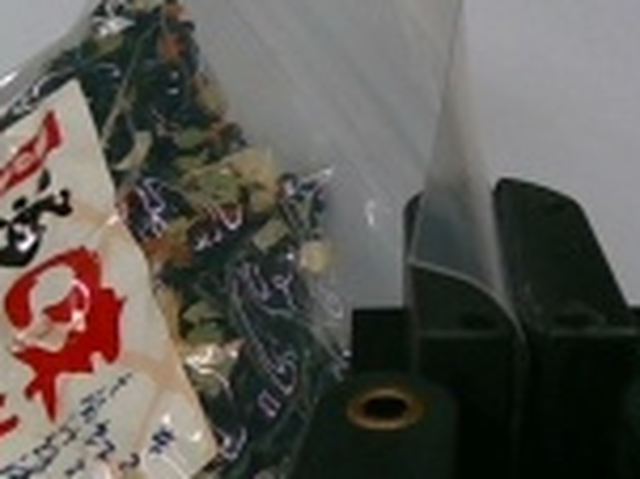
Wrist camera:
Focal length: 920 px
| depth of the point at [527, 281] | 8 centimeters |
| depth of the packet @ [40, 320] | 15 centimeters |
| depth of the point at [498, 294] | 9 centimeters |
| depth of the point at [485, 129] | 26 centimeters |
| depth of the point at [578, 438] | 8 centimeters |
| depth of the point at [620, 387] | 7 centimeters |
